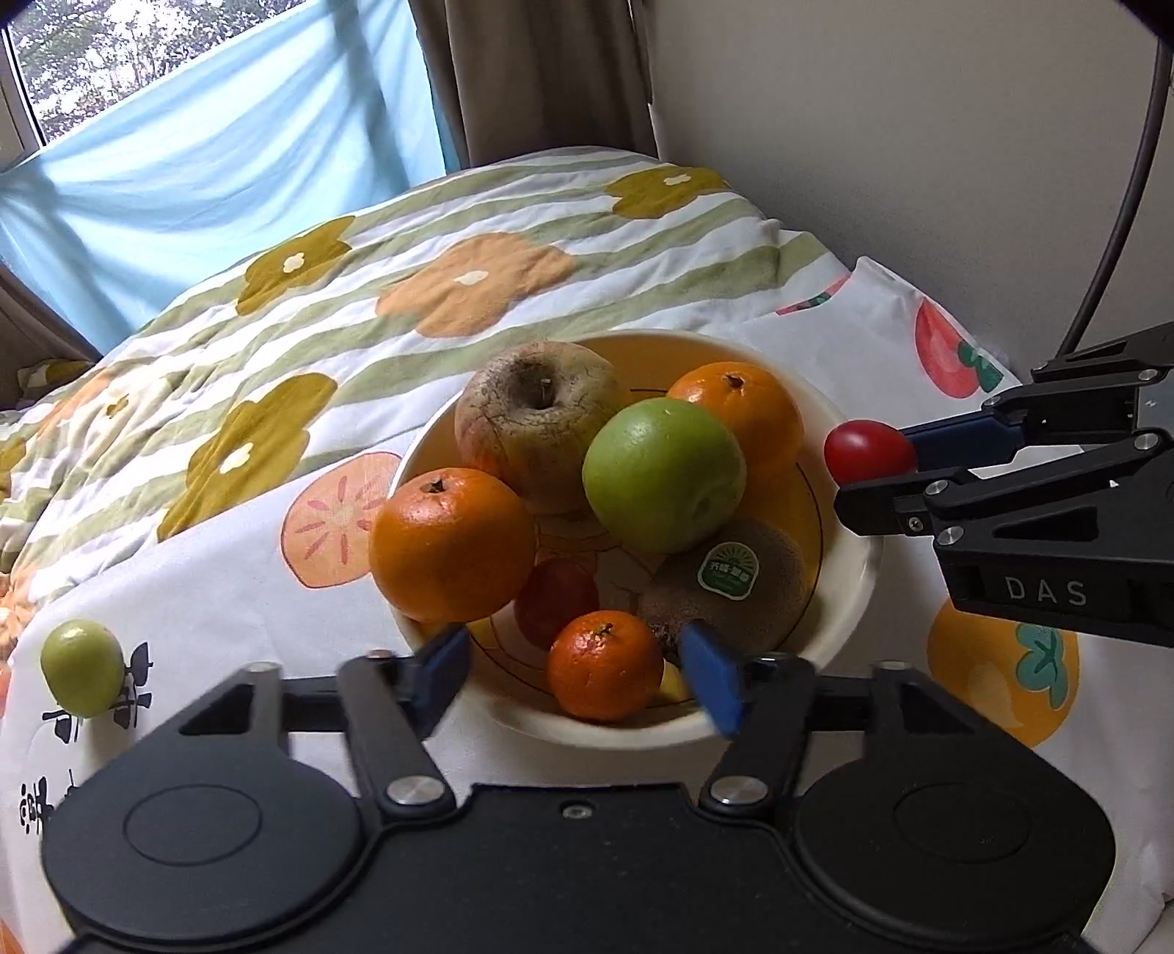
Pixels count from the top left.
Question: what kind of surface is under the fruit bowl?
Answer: The bowl is on a white cloth printed with fruit pictures.

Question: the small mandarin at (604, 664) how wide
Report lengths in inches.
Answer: 1.5 inches

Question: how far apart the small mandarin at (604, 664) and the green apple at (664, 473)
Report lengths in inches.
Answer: 2.4 inches

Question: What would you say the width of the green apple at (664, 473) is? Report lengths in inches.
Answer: 2.0 inches

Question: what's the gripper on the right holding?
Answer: It's holding a small red fruit that looks like a cherry tomato.

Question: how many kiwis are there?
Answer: There is one kiwi.

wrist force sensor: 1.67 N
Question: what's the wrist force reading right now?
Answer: The wrist force sensor reads 1.67 N.

